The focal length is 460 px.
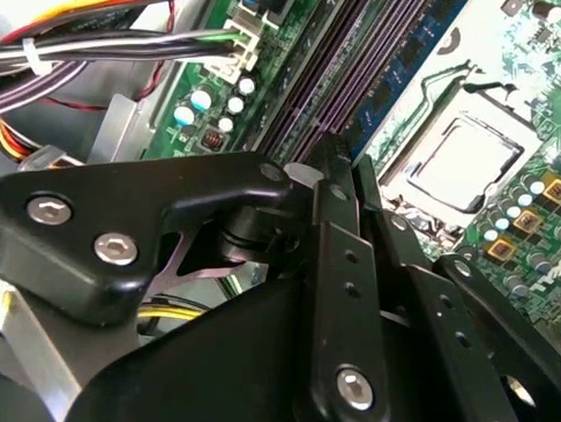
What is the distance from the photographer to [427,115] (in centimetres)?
18.1

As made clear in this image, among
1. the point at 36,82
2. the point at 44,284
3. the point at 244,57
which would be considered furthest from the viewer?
the point at 244,57

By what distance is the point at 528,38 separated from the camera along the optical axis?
0.539 ft

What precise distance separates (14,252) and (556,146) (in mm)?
199

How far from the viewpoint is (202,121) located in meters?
0.18

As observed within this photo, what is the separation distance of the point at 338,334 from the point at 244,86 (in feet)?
0.39

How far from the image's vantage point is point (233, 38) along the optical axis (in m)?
0.15

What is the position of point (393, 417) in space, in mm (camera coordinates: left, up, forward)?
(-18, -32, 72)

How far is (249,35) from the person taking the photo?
0.15m

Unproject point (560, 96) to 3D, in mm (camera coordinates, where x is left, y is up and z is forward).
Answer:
(-113, 46, 176)

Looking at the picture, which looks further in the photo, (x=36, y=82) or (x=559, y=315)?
(x=559, y=315)

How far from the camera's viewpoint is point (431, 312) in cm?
8.9

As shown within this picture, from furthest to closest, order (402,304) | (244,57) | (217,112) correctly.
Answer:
(217,112) > (244,57) > (402,304)

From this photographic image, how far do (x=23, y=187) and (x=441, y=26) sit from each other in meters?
0.13

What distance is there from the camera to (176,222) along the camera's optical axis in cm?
9.4

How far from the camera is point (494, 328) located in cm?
10.5

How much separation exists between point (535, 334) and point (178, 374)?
8.6 cm

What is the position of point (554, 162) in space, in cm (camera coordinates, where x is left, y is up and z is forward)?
(-11.9, 2.1, 19.1)

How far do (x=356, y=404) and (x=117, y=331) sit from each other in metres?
0.04

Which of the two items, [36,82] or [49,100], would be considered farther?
[49,100]

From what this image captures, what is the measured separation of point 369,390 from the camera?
6.7 centimetres

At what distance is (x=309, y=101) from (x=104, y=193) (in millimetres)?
108

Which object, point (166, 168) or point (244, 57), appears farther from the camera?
point (244, 57)
